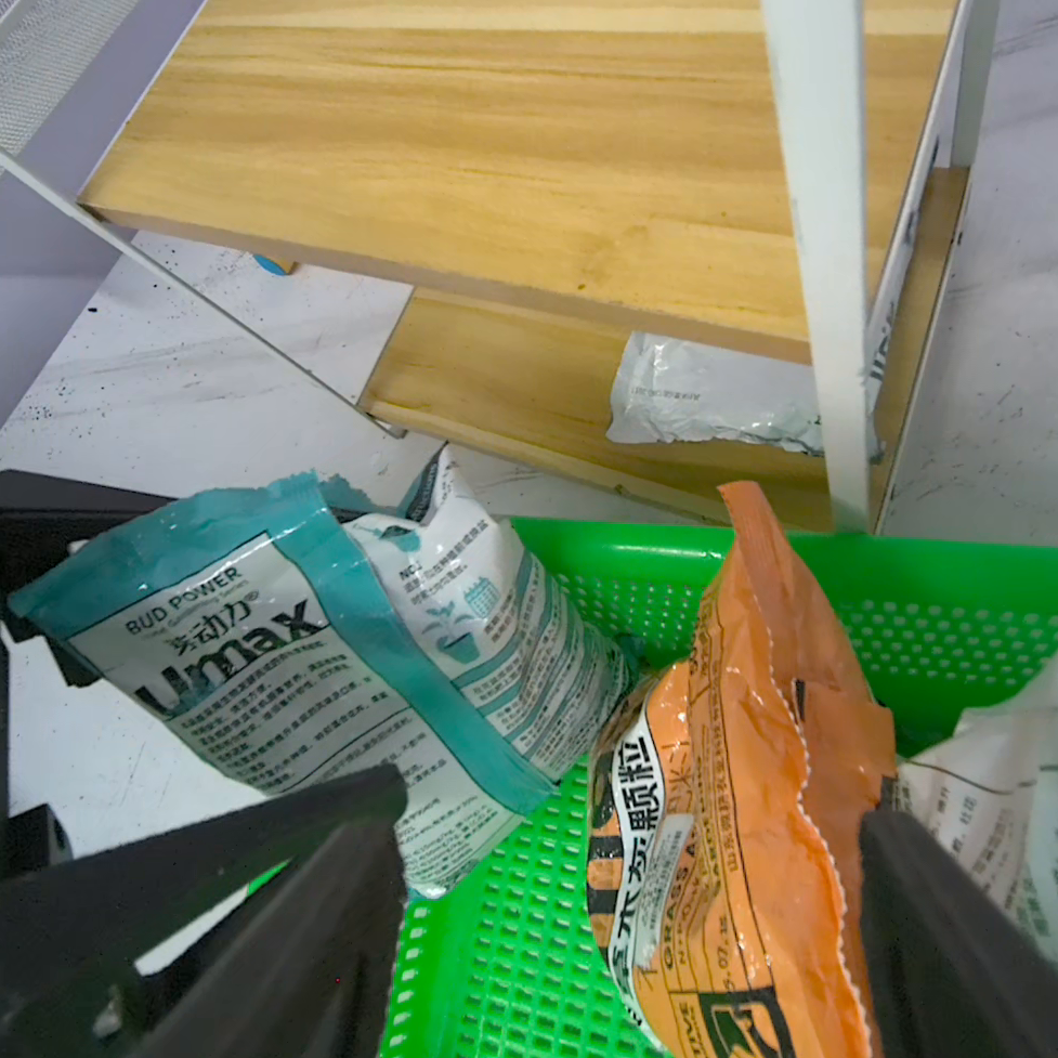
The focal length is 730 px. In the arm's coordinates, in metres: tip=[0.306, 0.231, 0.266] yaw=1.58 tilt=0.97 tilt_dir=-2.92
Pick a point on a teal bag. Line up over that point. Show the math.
Teal bag: pixel (323, 661)
Going straight down, the gripper lands at: (736, 852)
Error right in the image: about -0.120 m
Error up in the image: about 0.046 m
Image right, in the arm's axes = (cos(yaw), sin(yaw)) = (cos(1.58), sin(1.58)) = (-0.009, 1.000)
Image up, in the arm's axes = (-sin(yaw), cos(yaw)) = (-1.000, -0.009)
Move = error right * image right + error up * image up = -0.120 * (-0.009, 1.000) + 0.046 * (-1.000, -0.009) = (-0.045, -0.120) m
New position = tip + move = (0.306, 0.231) + (-0.045, -0.120) = (0.261, 0.111) m
Distance to move = sqrt((-0.045)^2 + (-0.120)^2) = 0.128 m
Lined up to begin with (within 0.02 m)? 0.128 >= 0.02, so no
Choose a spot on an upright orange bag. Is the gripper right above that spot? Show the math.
Upright orange bag: pixel (739, 817)
Going straight down, the gripper lands at: (736, 852)
Error right in the image: about 0.001 m
Error up in the image: about 0.007 m
Image right, in the arm's axes = (cos(yaw), sin(yaw)) = (cos(1.58), sin(1.58)) = (-0.009, 1.000)
Image up, in the arm's axes = (-sin(yaw), cos(yaw)) = (-1.000, -0.009)
Move = error right * image right + error up * image up = 0.001 * (-0.009, 1.000) + 0.007 * (-1.000, -0.009) = (-0.007, 0.001) m
New position = tip + move = (0.306, 0.231) + (-0.007, 0.001) = (0.299, 0.232) m
Distance to move = sqrt((-0.007)^2 + 0.001^2) = 0.007 m
Lined up (within 0.02 m)? 0.007 < 0.02, so yes
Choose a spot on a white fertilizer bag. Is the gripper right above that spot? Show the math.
White fertilizer bag: pixel (706, 394)
Going straight down, the gripper lands at: (736, 852)
Error right in the image: about -0.014 m
Error up in the image: about 0.167 m
Image right, in the arm's axes = (cos(yaw), sin(yaw)) = (cos(1.58), sin(1.58)) = (-0.009, 1.000)
Image up, in the arm's axes = (-sin(yaw), cos(yaw)) = (-1.000, -0.009)
Move = error right * image right + error up * image up = -0.014 * (-0.009, 1.000) + 0.167 * (-1.000, -0.009) = (-0.167, -0.016) m
New position = tip + move = (0.306, 0.231) + (-0.167, -0.016) = (0.139, 0.215) m
Distance to move = sqrt((-0.167)^2 + (-0.016)^2) = 0.168 m
Lined up (within 0.02 m)? 0.168 >= 0.02, so no
